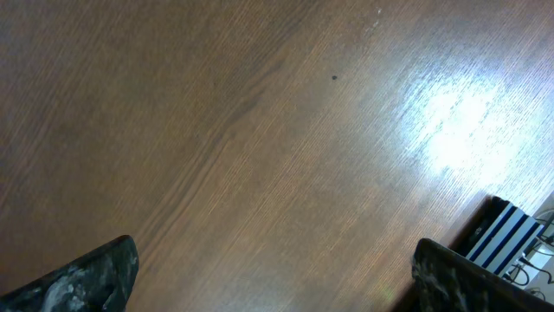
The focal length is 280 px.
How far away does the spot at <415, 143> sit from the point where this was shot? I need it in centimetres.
about 33.9 cm
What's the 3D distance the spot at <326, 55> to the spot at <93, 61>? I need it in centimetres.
about 25.6 cm
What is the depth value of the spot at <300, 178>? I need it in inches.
about 13.3 in
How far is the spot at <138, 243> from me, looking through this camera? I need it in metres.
about 0.340 m
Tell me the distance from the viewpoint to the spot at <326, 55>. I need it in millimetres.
about 315 mm
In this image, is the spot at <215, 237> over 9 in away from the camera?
yep
